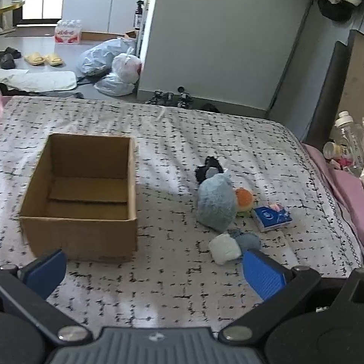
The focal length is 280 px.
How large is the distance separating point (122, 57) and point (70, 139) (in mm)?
1248

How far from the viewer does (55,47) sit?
2.058 metres

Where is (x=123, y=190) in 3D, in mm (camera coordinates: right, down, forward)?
(-102, 15, 486)

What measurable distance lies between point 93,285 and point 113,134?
370mm

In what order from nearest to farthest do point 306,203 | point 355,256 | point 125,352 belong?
1. point 125,352
2. point 355,256
3. point 306,203

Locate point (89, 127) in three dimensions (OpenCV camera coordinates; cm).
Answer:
(-21.2, -12.8, 62.3)

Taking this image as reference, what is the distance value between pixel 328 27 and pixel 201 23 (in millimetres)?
707

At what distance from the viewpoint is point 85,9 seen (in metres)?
2.120

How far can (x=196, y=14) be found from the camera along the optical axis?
1347 millimetres

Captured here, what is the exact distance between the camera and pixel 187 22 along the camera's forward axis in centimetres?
137.4

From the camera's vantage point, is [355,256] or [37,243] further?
[355,256]

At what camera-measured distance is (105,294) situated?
0.350m

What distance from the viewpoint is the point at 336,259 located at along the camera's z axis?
478 mm

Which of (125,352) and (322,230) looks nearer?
(125,352)

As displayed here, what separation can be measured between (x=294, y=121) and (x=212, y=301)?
143.9cm

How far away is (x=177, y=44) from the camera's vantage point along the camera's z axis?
57.53 inches

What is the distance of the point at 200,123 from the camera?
2.417ft
